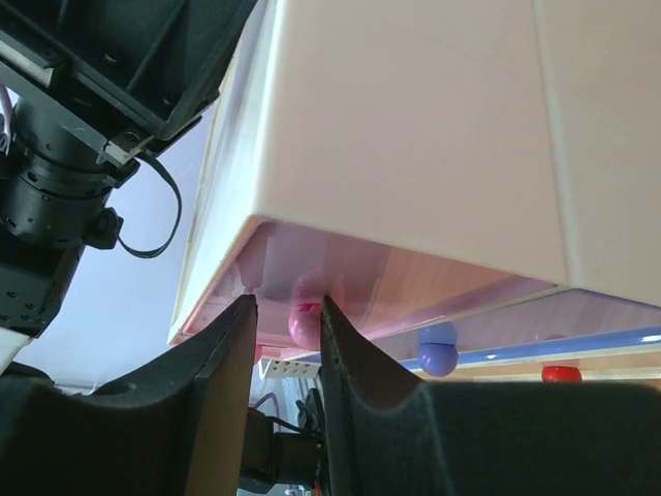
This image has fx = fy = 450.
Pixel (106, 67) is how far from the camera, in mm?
The camera is 182mm from pixel (106, 67).
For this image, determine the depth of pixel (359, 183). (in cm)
That's 8.9cm.
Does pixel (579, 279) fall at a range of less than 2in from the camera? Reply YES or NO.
NO
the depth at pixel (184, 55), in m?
Its depth is about 0.182m.
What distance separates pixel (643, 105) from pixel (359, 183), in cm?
approx 8.8cm
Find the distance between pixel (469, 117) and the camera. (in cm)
Pixel (469, 117) sits about 10.2cm away.
